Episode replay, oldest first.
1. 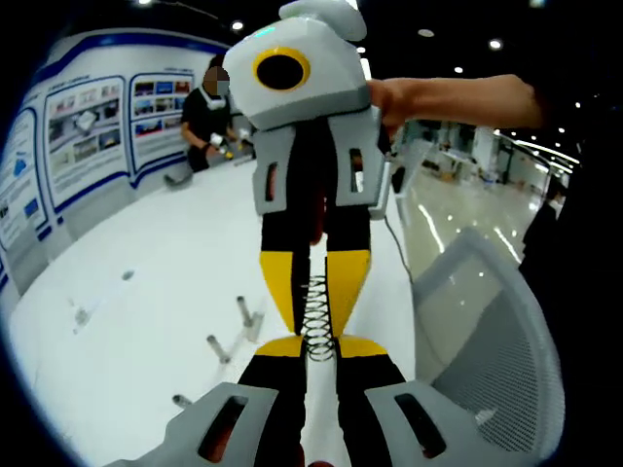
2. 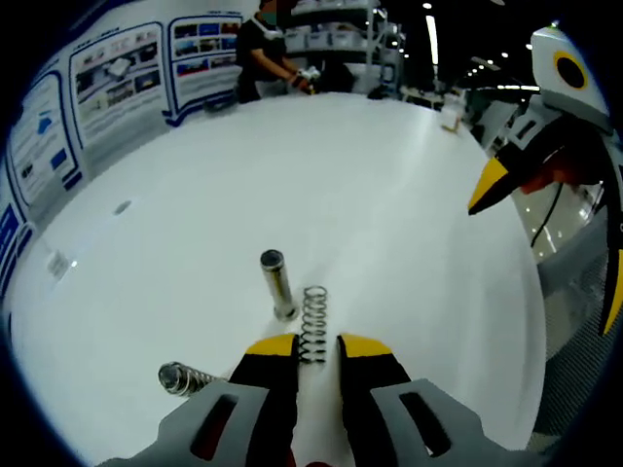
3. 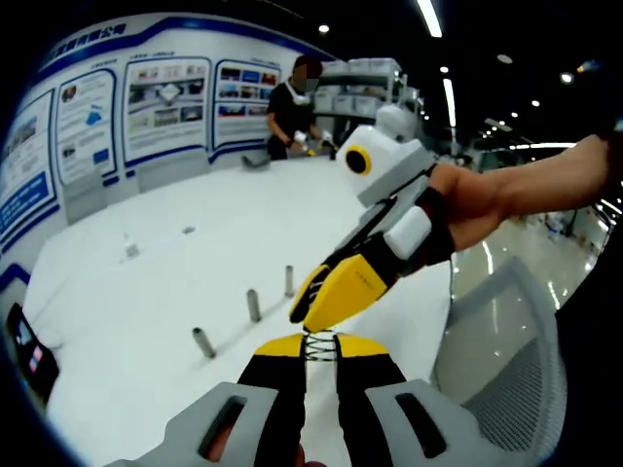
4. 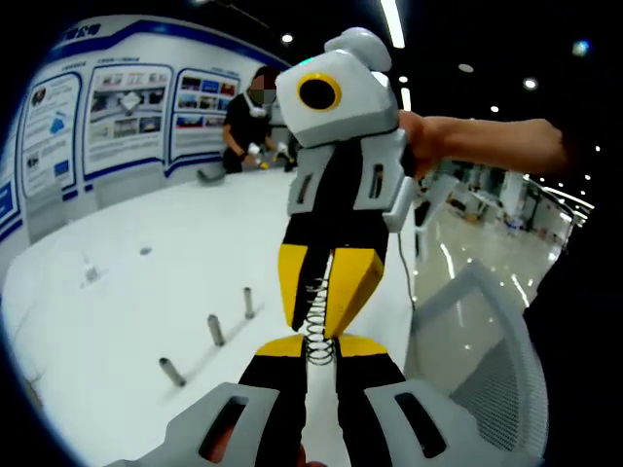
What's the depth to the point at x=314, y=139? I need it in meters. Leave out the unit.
0.135

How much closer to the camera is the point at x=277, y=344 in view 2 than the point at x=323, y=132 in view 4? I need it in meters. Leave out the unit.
0.040

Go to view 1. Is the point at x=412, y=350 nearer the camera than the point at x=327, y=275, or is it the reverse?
point at x=327, y=275

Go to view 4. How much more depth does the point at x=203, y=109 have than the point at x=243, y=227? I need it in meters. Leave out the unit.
1.207

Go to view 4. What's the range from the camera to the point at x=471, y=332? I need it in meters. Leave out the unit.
0.222

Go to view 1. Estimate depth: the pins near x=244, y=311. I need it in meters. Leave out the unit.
0.263

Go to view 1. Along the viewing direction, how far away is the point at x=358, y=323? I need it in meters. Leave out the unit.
0.291

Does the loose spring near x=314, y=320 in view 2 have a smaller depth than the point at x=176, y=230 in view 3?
yes

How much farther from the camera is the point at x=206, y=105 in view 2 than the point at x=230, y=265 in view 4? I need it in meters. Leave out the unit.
0.256

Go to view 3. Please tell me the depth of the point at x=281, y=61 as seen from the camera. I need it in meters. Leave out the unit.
1.974

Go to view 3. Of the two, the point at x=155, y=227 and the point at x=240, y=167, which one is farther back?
point at x=240, y=167

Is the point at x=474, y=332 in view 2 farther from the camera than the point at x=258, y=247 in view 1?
no

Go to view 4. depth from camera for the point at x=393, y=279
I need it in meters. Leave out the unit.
0.446

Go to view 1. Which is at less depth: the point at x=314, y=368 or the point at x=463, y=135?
point at x=314, y=368

